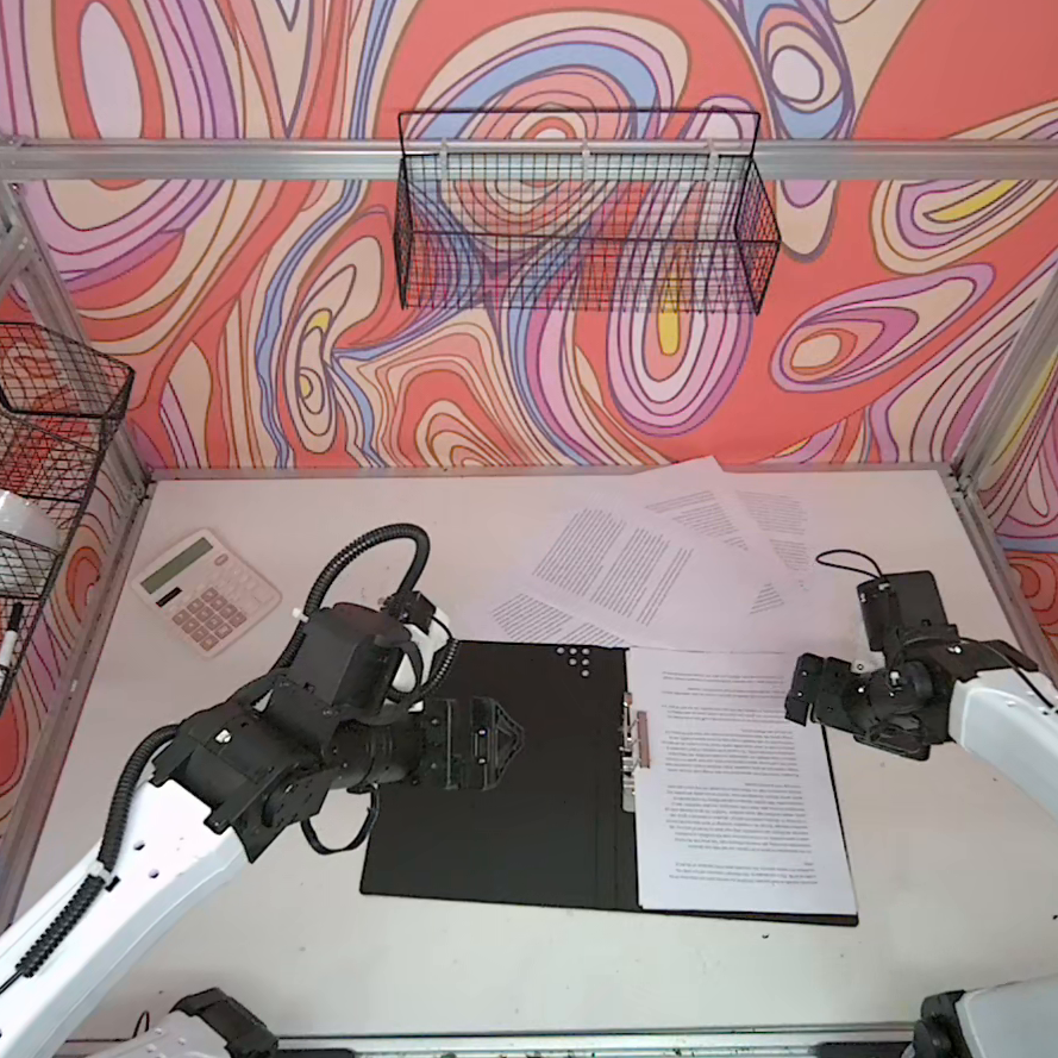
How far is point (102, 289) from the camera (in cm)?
104.0
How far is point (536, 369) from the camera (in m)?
1.161
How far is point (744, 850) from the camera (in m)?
0.894
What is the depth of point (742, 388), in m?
1.183
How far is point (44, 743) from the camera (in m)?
1.015
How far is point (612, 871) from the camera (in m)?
0.874
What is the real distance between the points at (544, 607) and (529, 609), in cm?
2.0
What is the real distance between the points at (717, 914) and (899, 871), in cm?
19.8
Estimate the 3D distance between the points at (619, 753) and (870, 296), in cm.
63.9
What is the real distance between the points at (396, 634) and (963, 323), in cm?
91.2
